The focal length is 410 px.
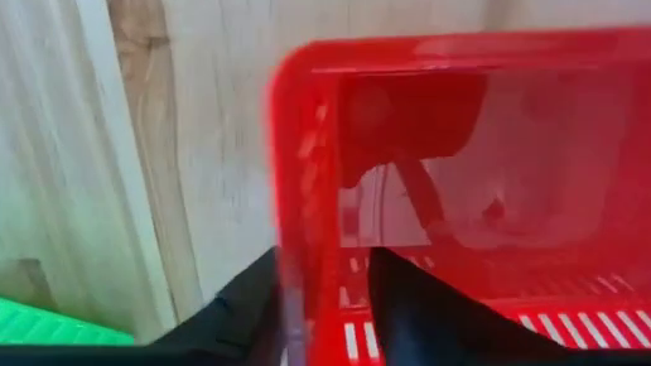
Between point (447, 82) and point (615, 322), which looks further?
point (615, 322)

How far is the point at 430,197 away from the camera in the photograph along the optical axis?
5.49 inches

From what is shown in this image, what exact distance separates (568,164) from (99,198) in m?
0.16

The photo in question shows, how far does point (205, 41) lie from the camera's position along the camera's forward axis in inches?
4.69

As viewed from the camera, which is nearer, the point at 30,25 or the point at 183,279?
the point at 30,25

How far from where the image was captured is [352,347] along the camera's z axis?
139 millimetres

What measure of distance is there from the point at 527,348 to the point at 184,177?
111mm

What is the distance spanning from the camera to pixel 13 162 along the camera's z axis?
12.8 centimetres

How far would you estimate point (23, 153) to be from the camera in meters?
0.13

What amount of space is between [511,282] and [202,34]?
0.14 meters

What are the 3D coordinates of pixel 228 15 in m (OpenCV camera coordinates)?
(-0.028, -0.048, 0.117)

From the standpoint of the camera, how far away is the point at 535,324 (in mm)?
151

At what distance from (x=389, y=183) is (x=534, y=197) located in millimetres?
50

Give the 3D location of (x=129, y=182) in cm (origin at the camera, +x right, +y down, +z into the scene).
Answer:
(-6.7, 0.0, 13.4)

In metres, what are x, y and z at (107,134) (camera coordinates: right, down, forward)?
(-0.070, -0.016, 0.127)

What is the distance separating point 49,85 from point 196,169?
5.1 centimetres

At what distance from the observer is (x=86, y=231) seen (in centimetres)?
14.0

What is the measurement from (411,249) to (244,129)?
0.236 feet

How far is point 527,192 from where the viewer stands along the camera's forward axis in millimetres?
141

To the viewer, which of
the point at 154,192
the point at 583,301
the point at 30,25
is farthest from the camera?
the point at 583,301

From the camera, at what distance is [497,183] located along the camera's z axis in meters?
0.14

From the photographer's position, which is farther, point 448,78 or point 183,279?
point 183,279

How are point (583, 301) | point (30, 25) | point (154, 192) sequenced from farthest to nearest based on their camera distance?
point (583, 301) → point (154, 192) → point (30, 25)
